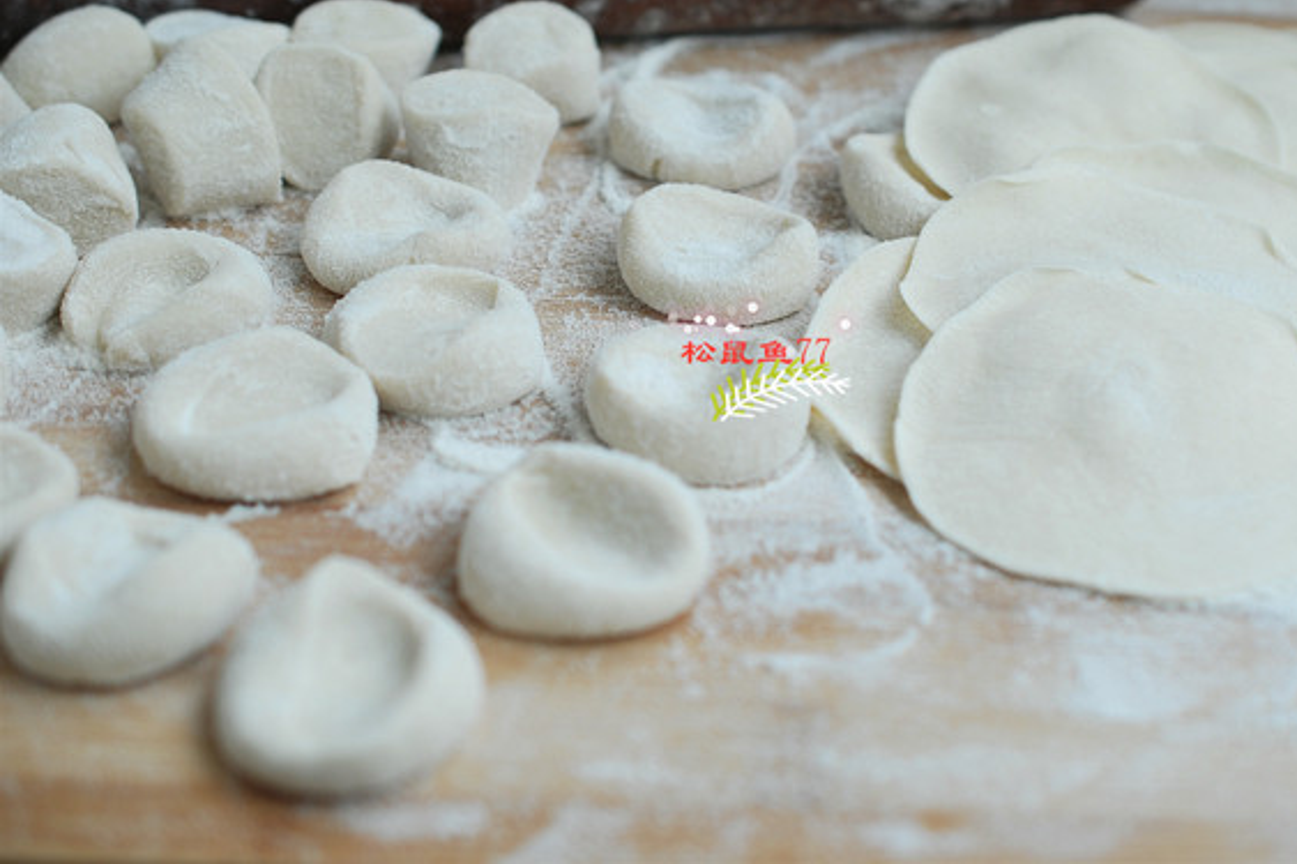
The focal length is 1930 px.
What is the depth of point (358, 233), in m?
0.389
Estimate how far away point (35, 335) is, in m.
0.369
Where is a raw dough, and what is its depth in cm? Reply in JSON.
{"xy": [1127, 441], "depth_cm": 33.8}
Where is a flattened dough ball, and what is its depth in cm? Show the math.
Location: (344, 685)
Opposite edges: (213, 722), (475, 650)
Size in the image = √((475 − 213)² + (722 − 650)²) = 272 px
Real size ≈ 4.1 cm
Distance = focal length × real size ÷ size in the image = 1930 × 4.1 ÷ 272 = 29.1 cm
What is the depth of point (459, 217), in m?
0.394
